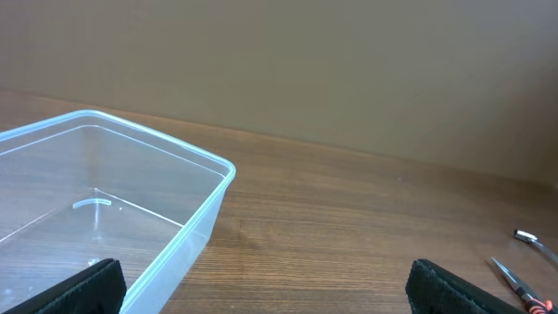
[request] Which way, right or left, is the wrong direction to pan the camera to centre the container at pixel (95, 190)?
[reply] right
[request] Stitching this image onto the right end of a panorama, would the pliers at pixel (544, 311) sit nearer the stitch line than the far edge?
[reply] no
